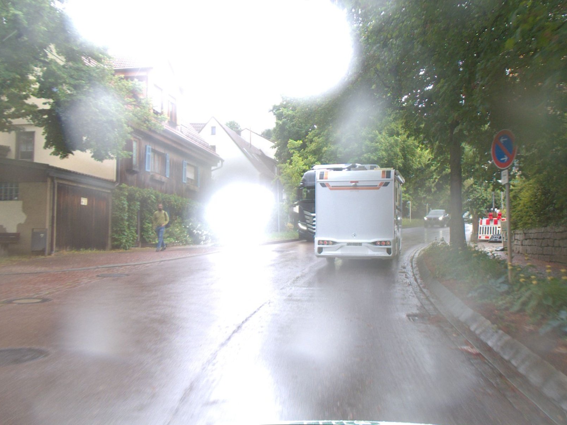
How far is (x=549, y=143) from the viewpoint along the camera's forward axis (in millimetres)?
9358

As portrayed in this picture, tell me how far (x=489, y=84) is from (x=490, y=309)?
2.96 meters

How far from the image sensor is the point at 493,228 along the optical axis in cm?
2599

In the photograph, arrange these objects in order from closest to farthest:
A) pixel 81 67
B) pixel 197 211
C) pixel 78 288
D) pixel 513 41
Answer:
pixel 513 41, pixel 78 288, pixel 81 67, pixel 197 211

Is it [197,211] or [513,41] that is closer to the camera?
[513,41]

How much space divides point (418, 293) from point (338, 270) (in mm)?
4472

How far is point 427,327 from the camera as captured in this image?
7.77 metres

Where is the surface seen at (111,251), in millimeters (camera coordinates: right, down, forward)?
(-6912, 1494, 23246)

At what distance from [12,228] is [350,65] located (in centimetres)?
1443

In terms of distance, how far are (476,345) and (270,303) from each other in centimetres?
392

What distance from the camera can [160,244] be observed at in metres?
23.3

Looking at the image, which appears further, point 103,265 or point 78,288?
point 103,265

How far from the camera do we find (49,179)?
19.5 metres

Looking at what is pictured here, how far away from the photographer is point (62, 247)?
2030 centimetres

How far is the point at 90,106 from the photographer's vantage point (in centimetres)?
1616

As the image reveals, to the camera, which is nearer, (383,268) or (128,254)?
(383,268)

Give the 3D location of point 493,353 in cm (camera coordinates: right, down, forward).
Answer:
(225, 145, 607)

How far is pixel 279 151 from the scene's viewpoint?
2078 inches

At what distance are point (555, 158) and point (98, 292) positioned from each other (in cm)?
936

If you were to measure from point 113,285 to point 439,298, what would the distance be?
6.76 meters

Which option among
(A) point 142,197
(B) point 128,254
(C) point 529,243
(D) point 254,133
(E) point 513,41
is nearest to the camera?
(E) point 513,41

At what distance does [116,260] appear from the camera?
18069mm

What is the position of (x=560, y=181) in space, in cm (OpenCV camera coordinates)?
(545, -58, 1104)
